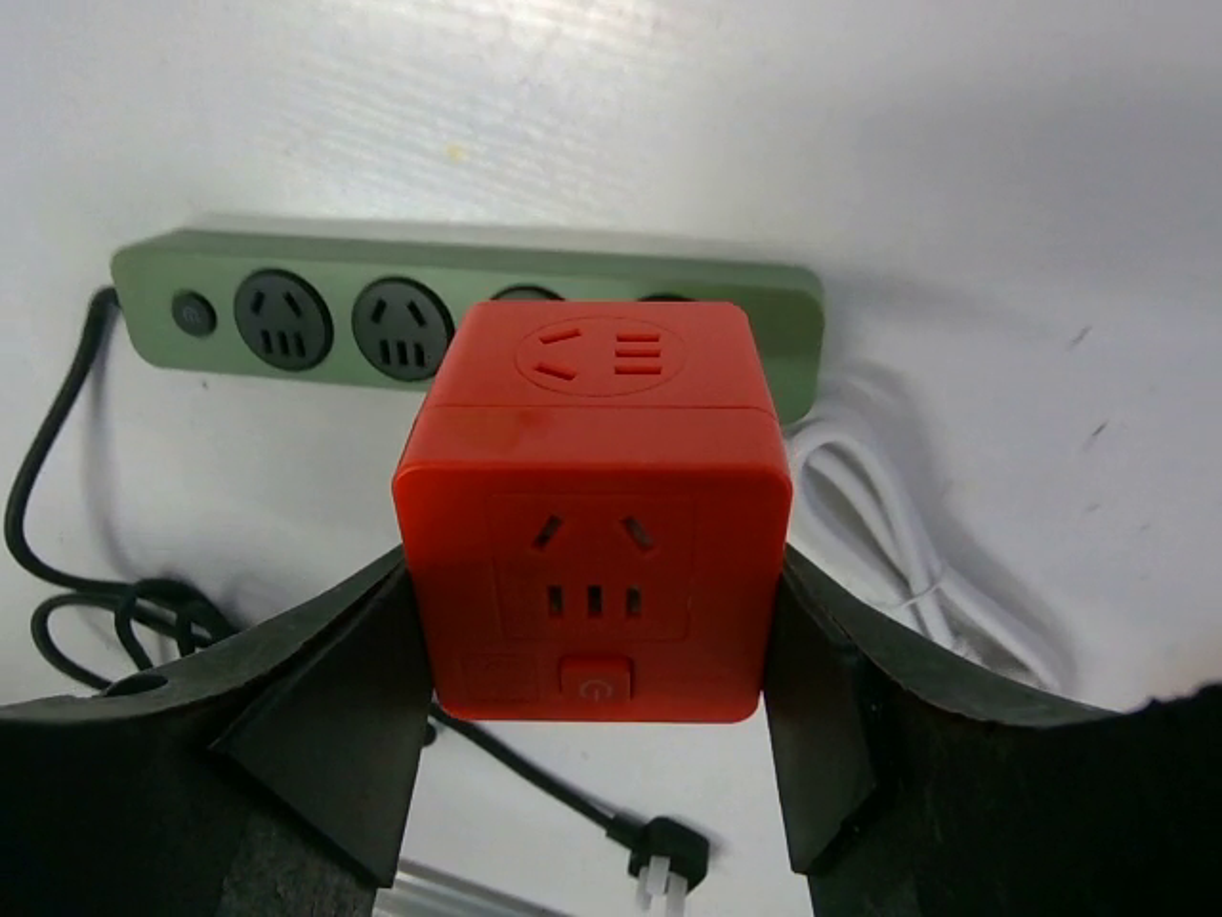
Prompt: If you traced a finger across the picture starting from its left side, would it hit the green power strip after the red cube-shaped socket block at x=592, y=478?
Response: no

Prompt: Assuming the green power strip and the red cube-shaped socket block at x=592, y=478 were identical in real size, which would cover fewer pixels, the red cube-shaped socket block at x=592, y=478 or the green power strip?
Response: the green power strip

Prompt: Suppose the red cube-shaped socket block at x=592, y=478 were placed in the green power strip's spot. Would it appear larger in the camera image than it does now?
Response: no

